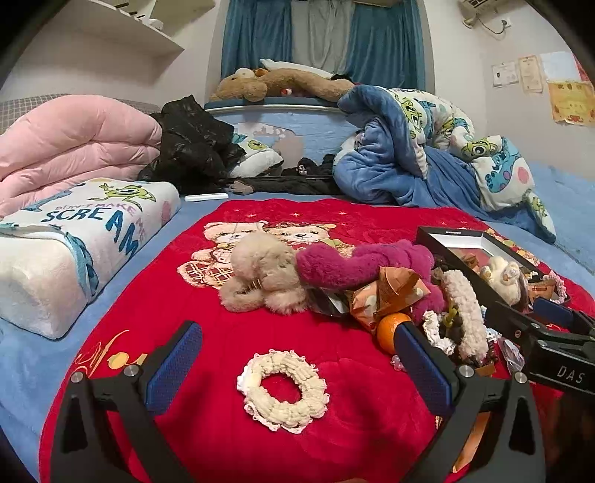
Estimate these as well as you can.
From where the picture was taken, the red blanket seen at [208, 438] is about 0.100 m away.
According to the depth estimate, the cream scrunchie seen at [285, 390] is 0.146 m from the camera.
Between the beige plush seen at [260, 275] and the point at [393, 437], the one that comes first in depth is the point at [393, 437].
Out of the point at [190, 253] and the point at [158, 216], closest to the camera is the point at [190, 253].
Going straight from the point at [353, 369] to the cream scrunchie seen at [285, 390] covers 0.059 m.
